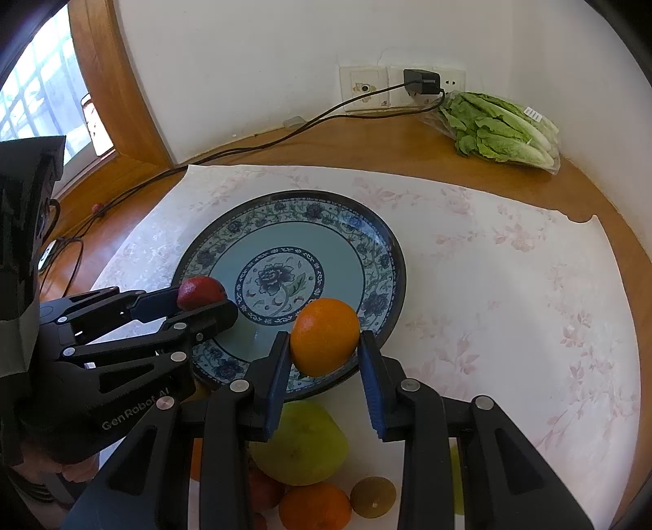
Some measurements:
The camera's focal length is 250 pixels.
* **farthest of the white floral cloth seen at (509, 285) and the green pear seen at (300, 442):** the white floral cloth
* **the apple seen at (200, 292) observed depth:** 14.6 cm
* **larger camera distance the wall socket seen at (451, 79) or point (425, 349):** the wall socket seen at (451, 79)
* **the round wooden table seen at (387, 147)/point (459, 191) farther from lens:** the round wooden table seen at (387, 147)
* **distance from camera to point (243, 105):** 34.2 cm
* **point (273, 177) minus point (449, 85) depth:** -6.4 cm
